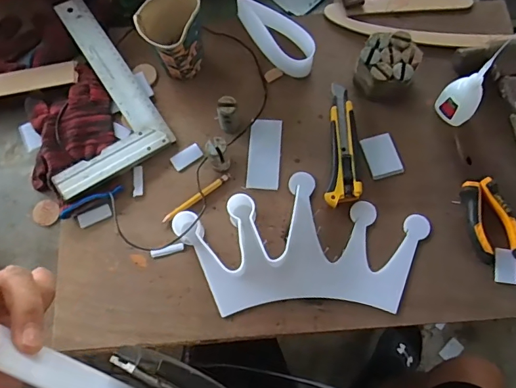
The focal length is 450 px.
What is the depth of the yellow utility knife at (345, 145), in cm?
54.9
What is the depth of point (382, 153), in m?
0.549
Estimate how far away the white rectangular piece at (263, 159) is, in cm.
55.7
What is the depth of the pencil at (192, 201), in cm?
53.6
